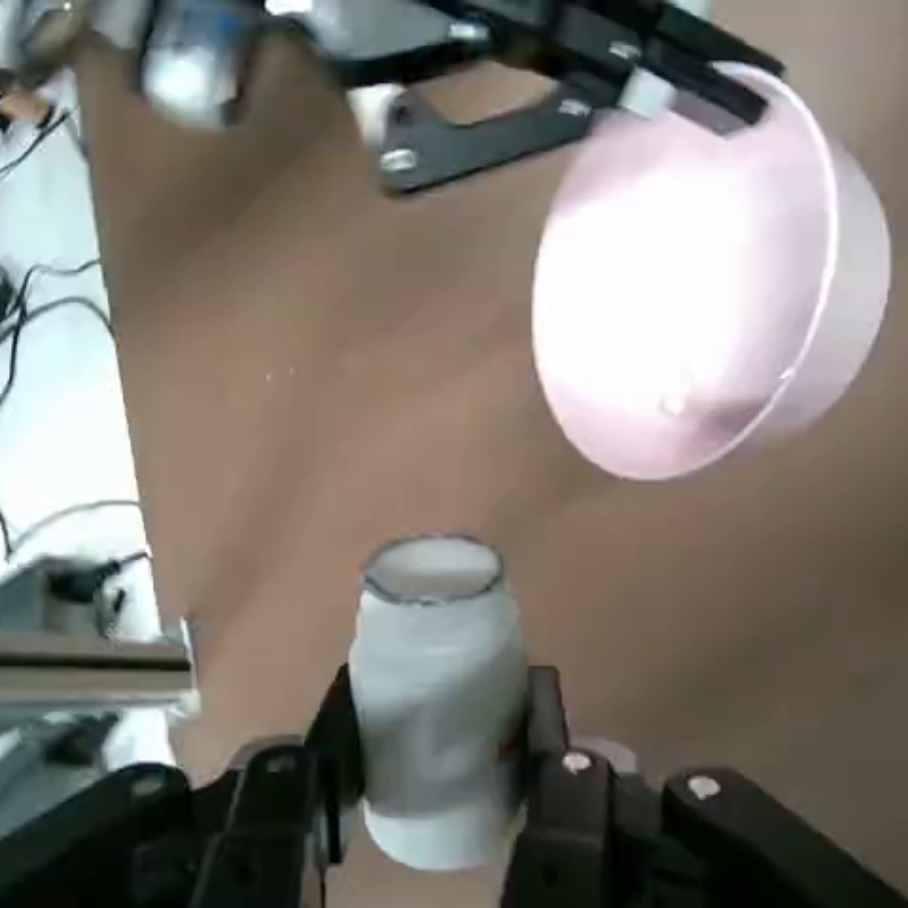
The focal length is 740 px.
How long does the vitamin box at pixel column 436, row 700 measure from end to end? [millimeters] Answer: 62
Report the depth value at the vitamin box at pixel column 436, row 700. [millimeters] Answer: 124
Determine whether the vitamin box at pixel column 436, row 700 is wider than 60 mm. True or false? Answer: false
